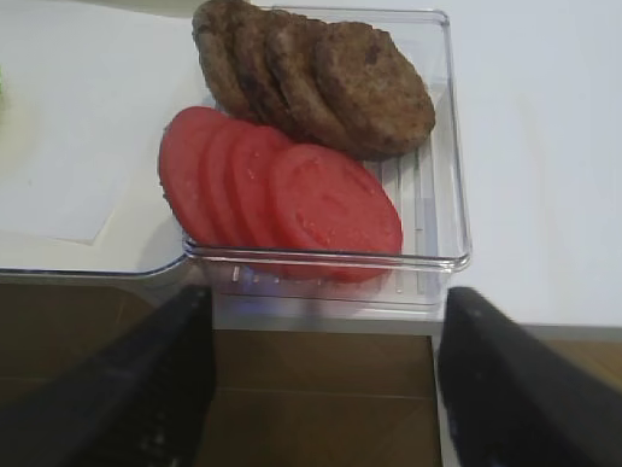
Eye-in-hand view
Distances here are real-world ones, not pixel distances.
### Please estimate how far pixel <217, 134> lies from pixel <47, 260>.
0.118 meters.

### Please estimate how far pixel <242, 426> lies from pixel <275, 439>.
0.064 meters.

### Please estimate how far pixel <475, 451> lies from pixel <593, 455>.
0.044 meters.

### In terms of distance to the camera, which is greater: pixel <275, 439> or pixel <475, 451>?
Pixel <275, 439>.

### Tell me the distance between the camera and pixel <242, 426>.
1.089 meters.

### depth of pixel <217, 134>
0.290 meters.

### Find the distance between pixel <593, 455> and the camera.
0.060 meters.

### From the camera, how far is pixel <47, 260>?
0.323 meters.

